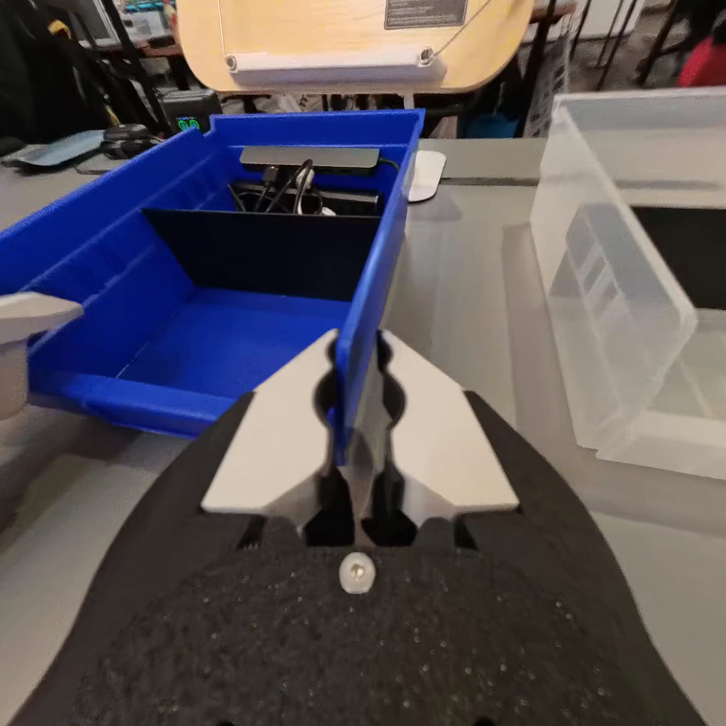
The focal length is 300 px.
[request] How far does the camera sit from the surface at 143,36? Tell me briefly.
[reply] About 202.6 cm from the camera.
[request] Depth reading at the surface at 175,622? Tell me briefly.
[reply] Depth: 4.4 cm.
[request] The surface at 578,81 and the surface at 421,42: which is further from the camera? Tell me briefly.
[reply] The surface at 578,81.
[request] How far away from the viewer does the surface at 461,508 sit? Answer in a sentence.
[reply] It's roughly 6.3 cm from the lens.
